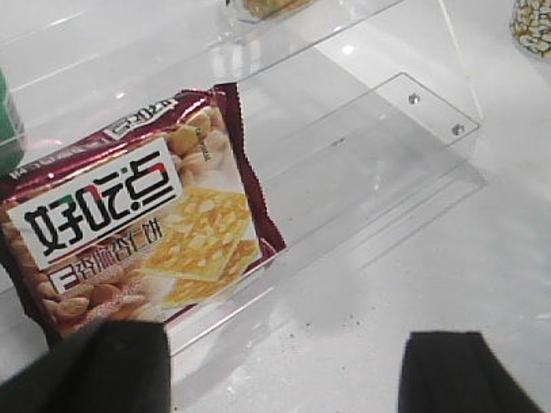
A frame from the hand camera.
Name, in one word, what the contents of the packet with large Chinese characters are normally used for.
Eating
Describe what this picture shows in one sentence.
A dark red packet of almond crackers with Chinese writing rests on a clear plastic rack above a pale surface, with parts of other items at the edges and two dark gripper fingers at the bottom.
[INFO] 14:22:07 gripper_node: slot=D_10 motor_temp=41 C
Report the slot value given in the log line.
D_10
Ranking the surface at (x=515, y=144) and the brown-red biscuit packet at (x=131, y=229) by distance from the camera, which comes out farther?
surface at (x=515, y=144)
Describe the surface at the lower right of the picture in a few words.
A plain, pale surface
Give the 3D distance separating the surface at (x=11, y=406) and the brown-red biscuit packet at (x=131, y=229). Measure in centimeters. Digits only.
24.9
